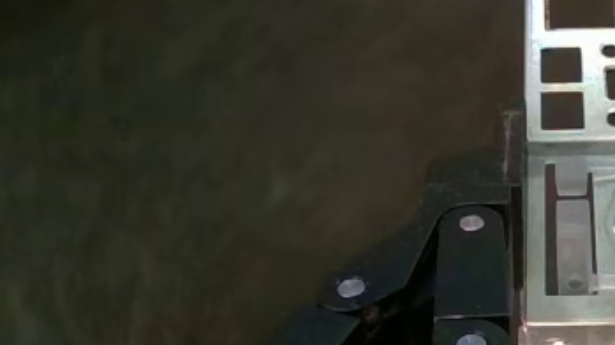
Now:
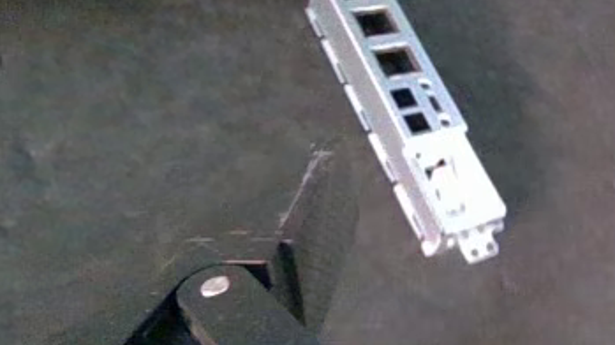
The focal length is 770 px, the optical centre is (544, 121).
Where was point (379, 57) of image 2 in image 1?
moved
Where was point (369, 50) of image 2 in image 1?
moved
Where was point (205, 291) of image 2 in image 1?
on the gripper
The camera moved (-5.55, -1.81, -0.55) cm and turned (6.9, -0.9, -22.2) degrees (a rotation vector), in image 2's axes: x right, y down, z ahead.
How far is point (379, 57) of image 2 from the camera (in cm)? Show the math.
In image 1: it moved, so can't triangulate
Depth: about 30.4 cm
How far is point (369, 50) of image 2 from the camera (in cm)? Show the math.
In image 1: it moved, so can't triangulate
Depth: about 29.7 cm
